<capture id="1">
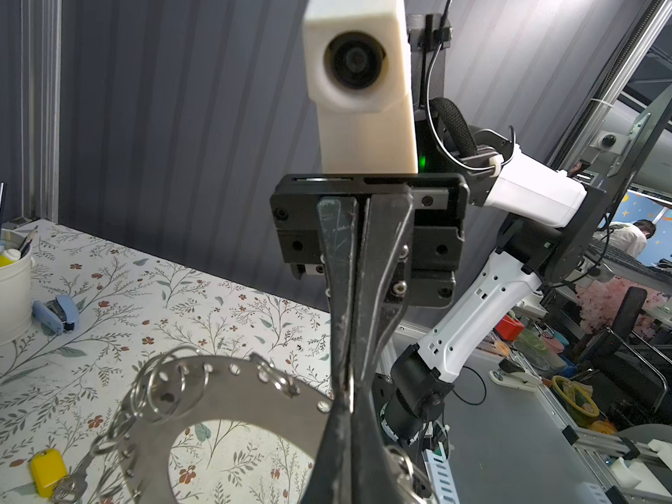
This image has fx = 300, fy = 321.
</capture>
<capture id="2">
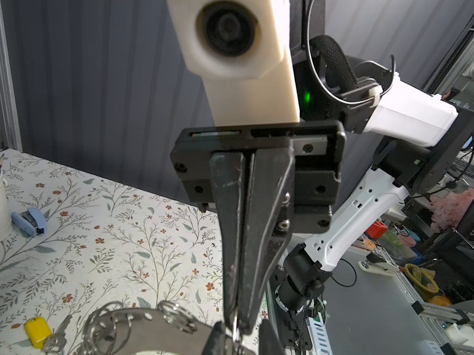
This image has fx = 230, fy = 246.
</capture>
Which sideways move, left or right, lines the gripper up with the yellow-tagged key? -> left
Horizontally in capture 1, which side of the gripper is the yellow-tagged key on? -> left
